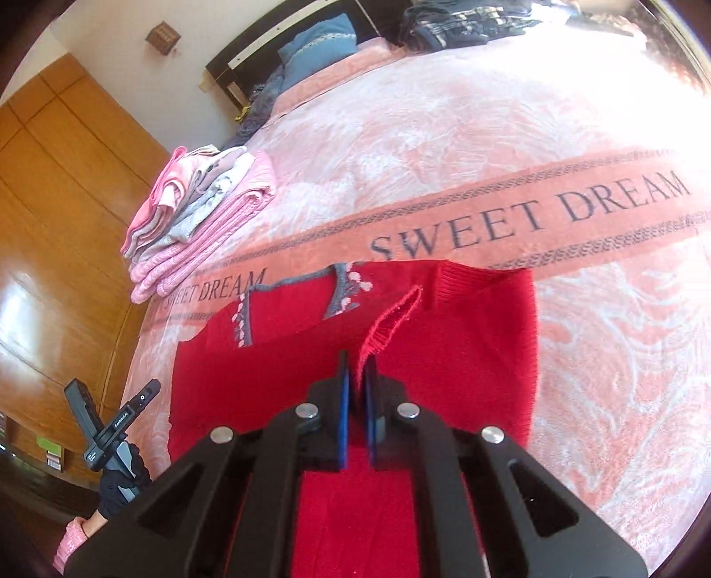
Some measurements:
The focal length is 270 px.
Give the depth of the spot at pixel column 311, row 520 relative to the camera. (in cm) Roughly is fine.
Maybe 17 centimetres.
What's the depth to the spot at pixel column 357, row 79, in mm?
Roughly 784 millimetres from the viewpoint.
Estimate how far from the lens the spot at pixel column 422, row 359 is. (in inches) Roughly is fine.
About 8 inches from the camera.
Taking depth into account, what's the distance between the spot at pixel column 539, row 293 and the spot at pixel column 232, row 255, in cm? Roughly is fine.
~49 centimetres
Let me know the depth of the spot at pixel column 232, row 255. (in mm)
Roughly 480 millimetres from the viewpoint.
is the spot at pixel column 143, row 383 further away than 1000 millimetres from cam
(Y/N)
N
